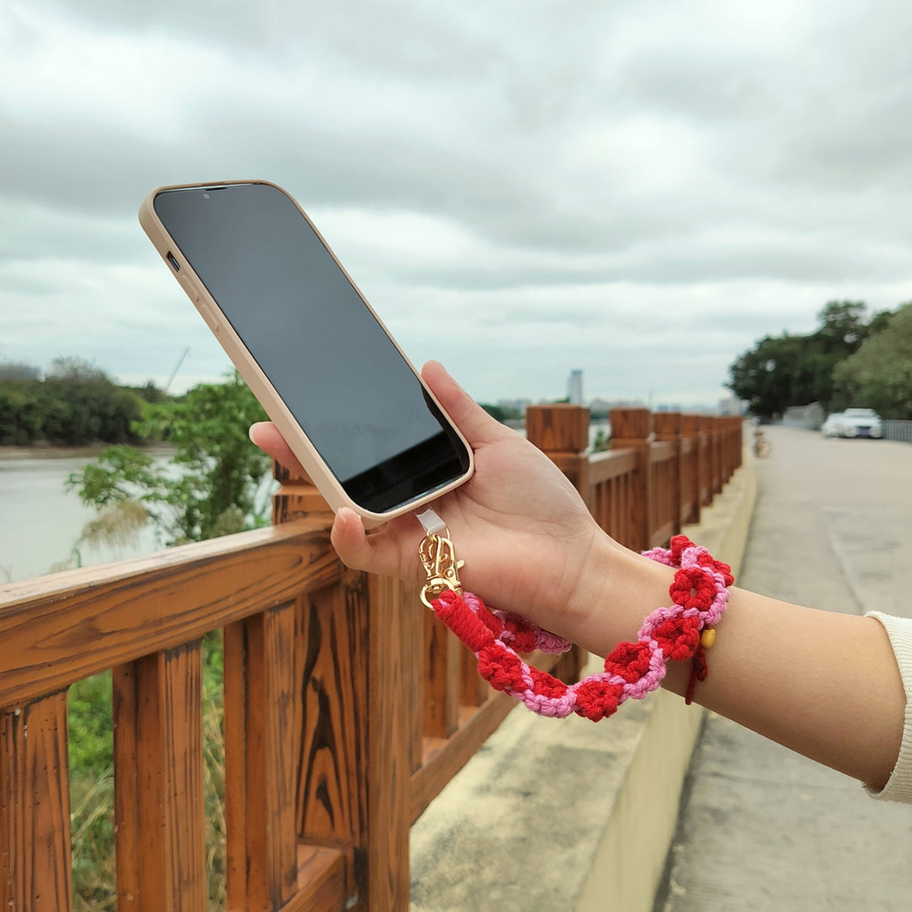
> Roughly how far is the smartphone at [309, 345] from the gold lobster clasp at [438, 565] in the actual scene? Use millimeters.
Roughly 92 millimeters
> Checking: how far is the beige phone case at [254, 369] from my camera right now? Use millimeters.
Roughly 431 millimeters
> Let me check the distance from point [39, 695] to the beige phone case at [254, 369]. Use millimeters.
Roughly 133 millimeters
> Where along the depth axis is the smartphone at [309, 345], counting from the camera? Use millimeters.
Roughly 451 millimeters
